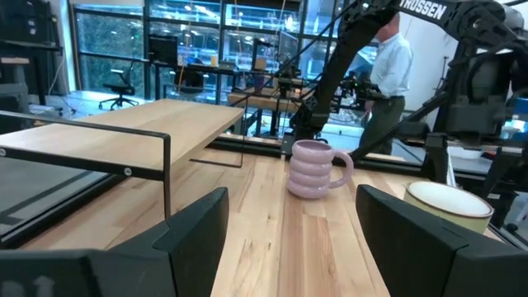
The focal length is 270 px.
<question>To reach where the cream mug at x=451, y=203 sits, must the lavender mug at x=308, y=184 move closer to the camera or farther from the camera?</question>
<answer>Closer.</answer>
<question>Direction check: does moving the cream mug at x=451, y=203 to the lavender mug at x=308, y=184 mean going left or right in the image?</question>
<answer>Left.</answer>
